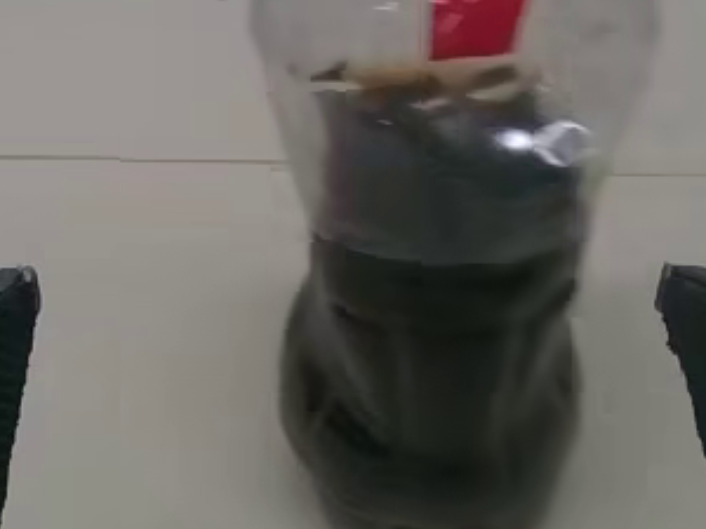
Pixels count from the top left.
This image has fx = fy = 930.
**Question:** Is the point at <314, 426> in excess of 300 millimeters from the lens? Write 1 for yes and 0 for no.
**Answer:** 0

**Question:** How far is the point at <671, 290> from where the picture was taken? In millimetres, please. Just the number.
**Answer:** 104

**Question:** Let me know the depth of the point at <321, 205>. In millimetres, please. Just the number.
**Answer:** 155

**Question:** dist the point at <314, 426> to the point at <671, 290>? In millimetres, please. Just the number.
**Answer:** 86

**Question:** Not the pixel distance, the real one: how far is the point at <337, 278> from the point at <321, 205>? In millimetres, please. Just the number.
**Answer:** 13

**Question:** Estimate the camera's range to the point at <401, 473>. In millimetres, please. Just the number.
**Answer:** 168

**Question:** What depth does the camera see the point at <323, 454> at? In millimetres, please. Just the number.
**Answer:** 173

